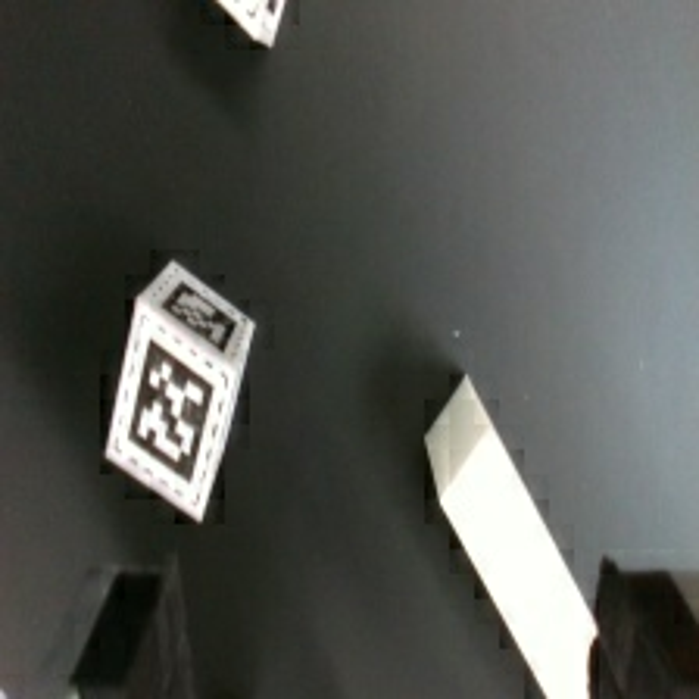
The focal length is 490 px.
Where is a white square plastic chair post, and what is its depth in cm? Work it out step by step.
Position in the image: (188, 347)
Endpoints: (124, 376), (236, 404)
Span in pixels = √((236 − 124)² + (404 − 376)²) = 115 px
Physical span ≈ 3.3 cm
Distance = focal length × physical span / span in pixels = 490 × 3.3 / 115 = 14.1 cm
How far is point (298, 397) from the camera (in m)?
0.180
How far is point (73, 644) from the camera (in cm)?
6.8
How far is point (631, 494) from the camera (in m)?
0.189
